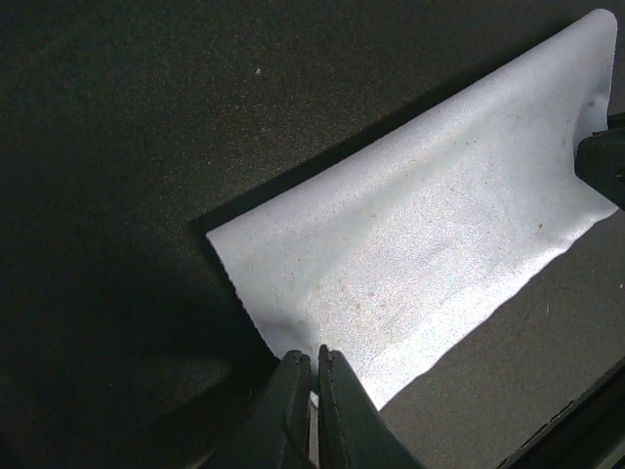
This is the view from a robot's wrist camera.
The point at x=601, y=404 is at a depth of 20 cm.
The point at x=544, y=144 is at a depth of 12 cm.
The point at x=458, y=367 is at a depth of 13 cm.
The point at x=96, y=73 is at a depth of 7 cm.
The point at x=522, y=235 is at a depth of 13 cm.
